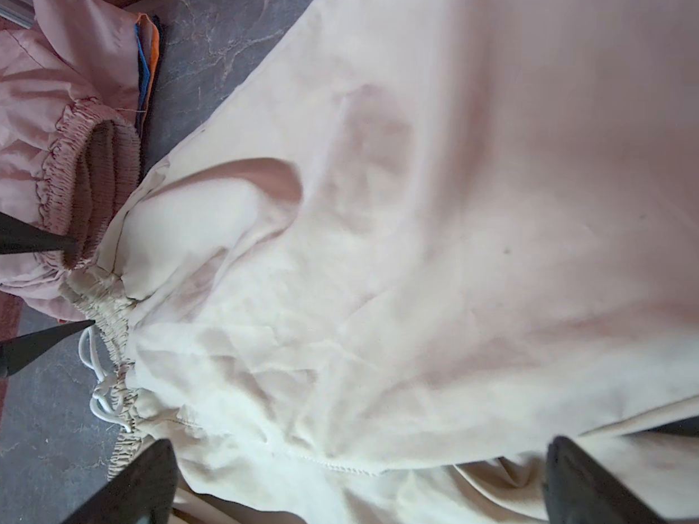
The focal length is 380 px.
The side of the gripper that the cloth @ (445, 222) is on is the right.
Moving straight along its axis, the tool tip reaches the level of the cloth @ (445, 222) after 0.121 m.
